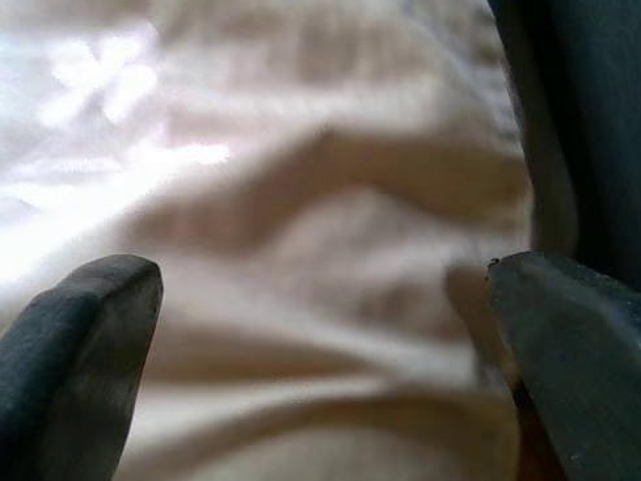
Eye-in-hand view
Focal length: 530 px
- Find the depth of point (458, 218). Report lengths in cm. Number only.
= 14.9
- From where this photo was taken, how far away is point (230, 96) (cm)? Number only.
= 14.9
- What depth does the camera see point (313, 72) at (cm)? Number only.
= 15.0
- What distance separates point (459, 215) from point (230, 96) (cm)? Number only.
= 7.3
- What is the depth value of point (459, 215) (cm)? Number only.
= 15.0
